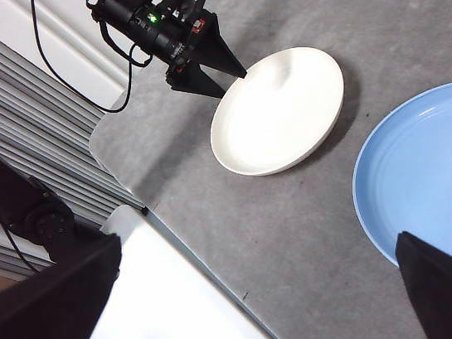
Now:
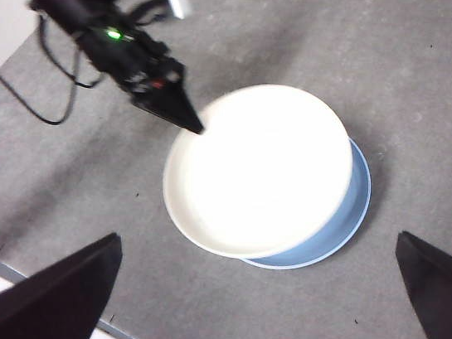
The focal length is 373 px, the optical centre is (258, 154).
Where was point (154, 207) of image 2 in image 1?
[296, 182]
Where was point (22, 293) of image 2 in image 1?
on the gripper
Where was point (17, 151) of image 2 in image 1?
[178, 112]
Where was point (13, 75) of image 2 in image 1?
hidden
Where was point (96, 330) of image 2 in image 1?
[229, 303]
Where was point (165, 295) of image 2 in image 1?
[300, 284]
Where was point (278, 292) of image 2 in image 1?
hidden
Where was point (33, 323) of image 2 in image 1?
on the gripper
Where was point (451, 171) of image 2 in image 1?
out of view
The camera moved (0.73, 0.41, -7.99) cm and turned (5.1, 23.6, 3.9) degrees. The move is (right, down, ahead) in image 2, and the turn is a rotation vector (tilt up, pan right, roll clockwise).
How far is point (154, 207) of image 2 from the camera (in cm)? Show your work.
Match in image 1: (296, 182)
Lens distortion: small
With the camera's turn undone = (296, 182) rotated by (-5.1, -23.6, -3.9) degrees = (141, 221)
Disparity in y = 221 - 207 = 14 px
Pixels from centre = 221 - 154 = 67 px
Depth = (focal length * move down - pixels from centre * move ahead) / disparity = (373 * 0.41 - 67 * (-7.99)) / 14 = (152.93 - (-535.33)) / 14 = 688.26 / 14 = 49.2 cm
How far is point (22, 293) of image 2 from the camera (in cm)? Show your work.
Match in image 1: it moves with the camera, so can't triangulate
Depth by eye: about 8.4 cm
